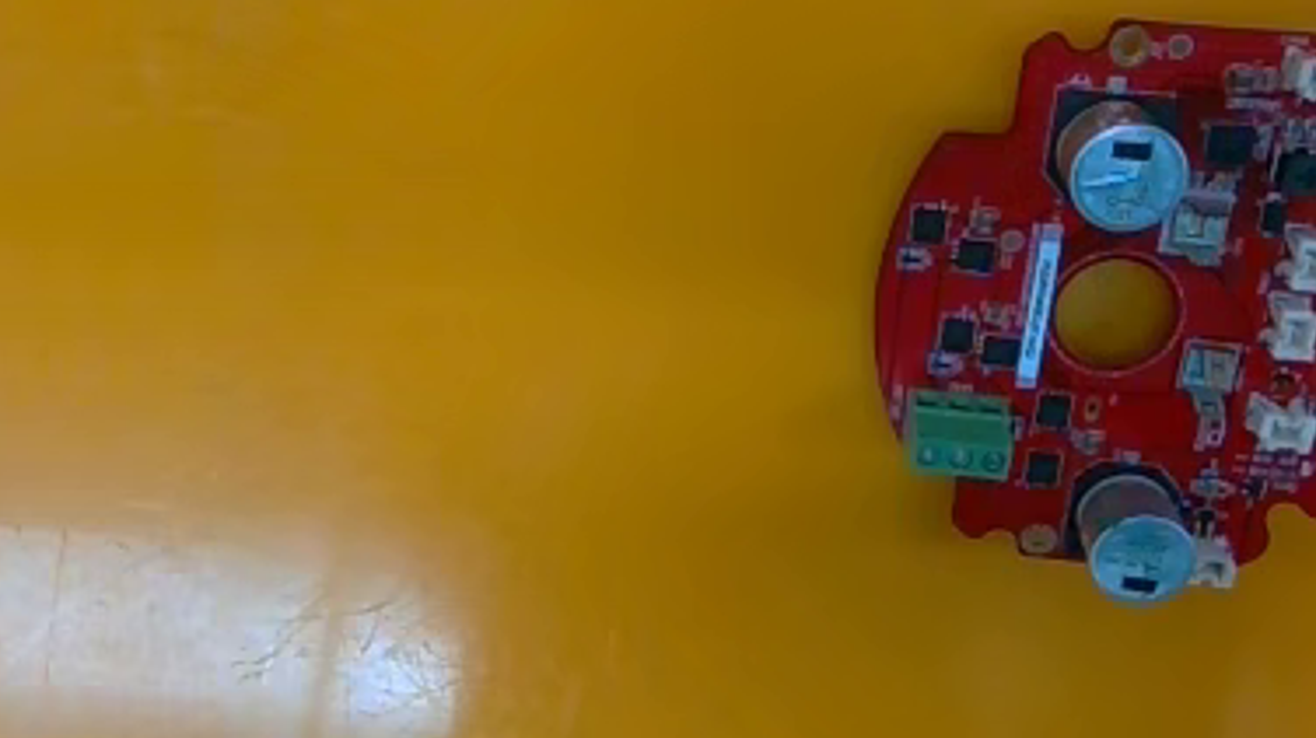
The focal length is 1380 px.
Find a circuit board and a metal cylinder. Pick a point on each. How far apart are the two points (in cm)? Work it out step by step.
Circuit board: pixel (1310, 292), depth ≈ 20.9 cm
Metal cylinder: pixel (1132, 540), depth ≈ 21.6 cm
Gap in the image plane ≈ 4.6 cm
Depth gap = 21.6 - 20.9 = 0.7 cm
Straight-line distance = √(gap in the image plane² + depth gap²) = √(4.6² + 0.7²) = 4.7 cm
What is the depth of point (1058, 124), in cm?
20.6
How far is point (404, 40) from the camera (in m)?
0.208
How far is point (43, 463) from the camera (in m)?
0.236
